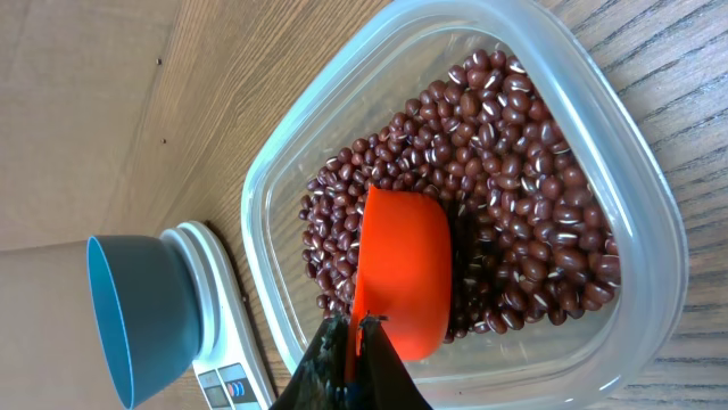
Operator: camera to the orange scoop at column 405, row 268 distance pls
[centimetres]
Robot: 11.8 centimetres.
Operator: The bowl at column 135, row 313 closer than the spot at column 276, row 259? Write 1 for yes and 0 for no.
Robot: 0
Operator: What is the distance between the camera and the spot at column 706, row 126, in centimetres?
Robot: 11.2 centimetres.
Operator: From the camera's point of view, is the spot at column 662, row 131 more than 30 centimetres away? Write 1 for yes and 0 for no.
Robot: 0
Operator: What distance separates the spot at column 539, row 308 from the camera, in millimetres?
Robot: 116 millimetres.
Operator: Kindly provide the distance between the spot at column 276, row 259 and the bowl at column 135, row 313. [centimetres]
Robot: 19.0 centimetres.
